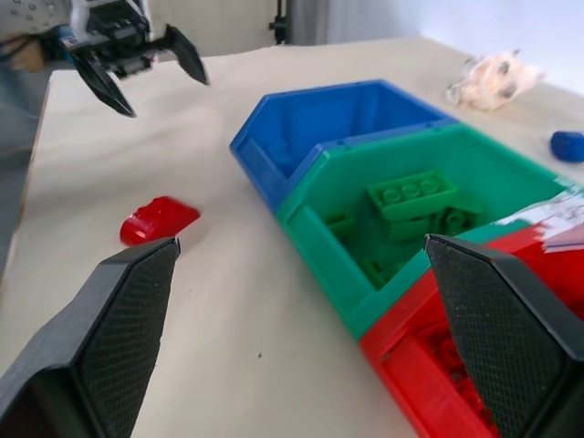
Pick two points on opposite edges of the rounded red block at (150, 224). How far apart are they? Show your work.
Real span ≈ 5.9 cm
Opposite edges: (122, 242), (186, 204)
Apparent span = √((186 - 122)² + (242 - 204)²) = 74 px
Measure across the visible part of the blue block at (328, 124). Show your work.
Real span ≈ 17.3 cm
Opposite edges: (243, 167), (400, 89)
Apparent span = √((400 - 243)² + (167 - 89)²) = 175 px
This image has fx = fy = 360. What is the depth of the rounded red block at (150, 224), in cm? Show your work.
Depth = focal length × real span / apparent span = 360 × 5.9 / 74 = 28.7 cm
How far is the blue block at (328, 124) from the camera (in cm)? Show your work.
Depth = focal length × real span / apparent span = 360 × 17.3 / 175 = 35.6 cm
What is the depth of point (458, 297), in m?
0.09
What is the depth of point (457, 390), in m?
0.16
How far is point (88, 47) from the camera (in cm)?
31.5
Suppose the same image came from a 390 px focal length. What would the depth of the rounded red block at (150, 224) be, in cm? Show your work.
Depth = focal length × real span / apparent span = 390 × 5.9 / 74 = 31.1 cm
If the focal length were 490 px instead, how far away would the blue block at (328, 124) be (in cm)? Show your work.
Depth = focal length × real span / apparent span = 490 × 17.3 / 175 = 48.4 cm
